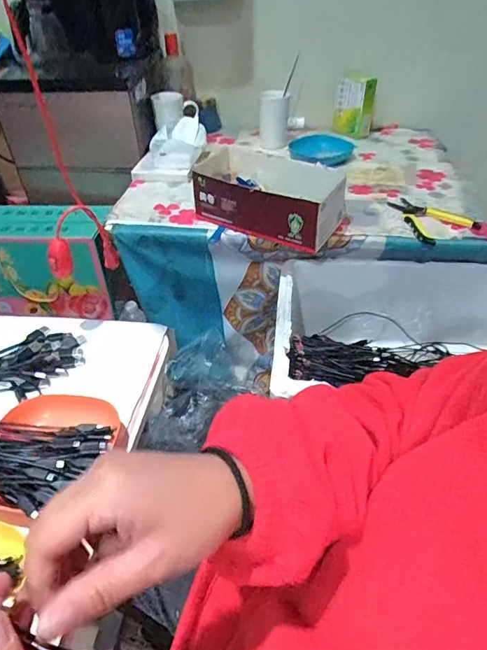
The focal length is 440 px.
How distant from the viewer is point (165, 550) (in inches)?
8.91

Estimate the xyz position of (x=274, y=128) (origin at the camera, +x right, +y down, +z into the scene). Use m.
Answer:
(0.079, -0.498, 1.126)

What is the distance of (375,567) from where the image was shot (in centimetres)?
26.2

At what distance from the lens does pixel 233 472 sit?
0.843 ft

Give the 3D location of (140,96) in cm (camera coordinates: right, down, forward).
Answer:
(-24.1, -53.3, 104.0)

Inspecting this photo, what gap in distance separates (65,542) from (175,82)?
1.145 metres

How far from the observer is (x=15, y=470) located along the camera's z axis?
0.430 meters

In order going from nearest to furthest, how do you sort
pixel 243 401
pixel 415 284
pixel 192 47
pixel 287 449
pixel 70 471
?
pixel 287 449, pixel 243 401, pixel 70 471, pixel 415 284, pixel 192 47

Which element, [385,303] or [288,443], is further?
[385,303]

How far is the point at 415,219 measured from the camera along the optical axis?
0.802 m

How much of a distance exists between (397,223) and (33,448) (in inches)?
26.93

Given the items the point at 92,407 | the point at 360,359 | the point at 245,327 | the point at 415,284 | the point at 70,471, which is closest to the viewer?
the point at 70,471

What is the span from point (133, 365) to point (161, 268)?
1.091 ft

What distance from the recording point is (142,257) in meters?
0.853

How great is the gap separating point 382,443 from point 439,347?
67.5 cm

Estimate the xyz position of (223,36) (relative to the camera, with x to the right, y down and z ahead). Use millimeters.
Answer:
(-46, -666, 1030)

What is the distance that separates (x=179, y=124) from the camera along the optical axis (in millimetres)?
1007

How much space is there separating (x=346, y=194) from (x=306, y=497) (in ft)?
2.407

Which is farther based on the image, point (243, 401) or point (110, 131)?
point (110, 131)

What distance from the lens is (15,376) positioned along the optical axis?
0.564 metres

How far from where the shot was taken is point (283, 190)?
0.859 m

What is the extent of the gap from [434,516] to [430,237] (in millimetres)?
640

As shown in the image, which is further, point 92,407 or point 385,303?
point 385,303
